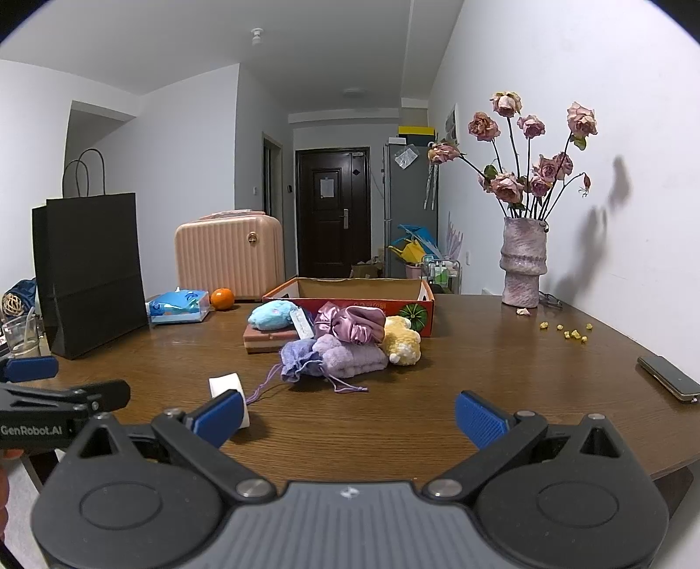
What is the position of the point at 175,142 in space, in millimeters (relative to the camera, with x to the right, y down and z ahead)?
(-1830, -1801, 2675)

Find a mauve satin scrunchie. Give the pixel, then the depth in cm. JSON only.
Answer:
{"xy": [350, 326], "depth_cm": 42.9}

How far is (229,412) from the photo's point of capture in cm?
11.4

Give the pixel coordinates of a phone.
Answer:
[667,379]

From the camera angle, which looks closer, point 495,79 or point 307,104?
point 495,79

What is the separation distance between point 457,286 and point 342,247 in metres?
3.07

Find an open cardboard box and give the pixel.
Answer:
(350, 291)

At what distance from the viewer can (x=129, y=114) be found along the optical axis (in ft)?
8.12

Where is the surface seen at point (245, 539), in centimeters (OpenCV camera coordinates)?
(-1.7, 3.5, 4.1)

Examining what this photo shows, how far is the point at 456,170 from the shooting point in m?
2.30

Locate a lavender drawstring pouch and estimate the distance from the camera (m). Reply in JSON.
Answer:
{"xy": [300, 357], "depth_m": 0.425}

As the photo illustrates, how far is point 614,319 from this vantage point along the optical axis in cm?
61.7

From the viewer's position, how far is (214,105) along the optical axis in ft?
8.39

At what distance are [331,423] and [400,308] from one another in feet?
0.97

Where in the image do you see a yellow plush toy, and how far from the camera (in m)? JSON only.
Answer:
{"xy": [403, 342], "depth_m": 0.465}

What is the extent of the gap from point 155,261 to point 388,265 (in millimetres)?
2552

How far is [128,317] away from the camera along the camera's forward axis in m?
0.63

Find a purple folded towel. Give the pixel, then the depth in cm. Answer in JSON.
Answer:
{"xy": [350, 359], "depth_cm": 43.3}

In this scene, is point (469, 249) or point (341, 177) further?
point (341, 177)

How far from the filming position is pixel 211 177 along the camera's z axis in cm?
277.7

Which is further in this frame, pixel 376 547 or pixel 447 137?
pixel 447 137

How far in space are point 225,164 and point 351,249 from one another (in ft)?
8.89

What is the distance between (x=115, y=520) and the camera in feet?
0.12
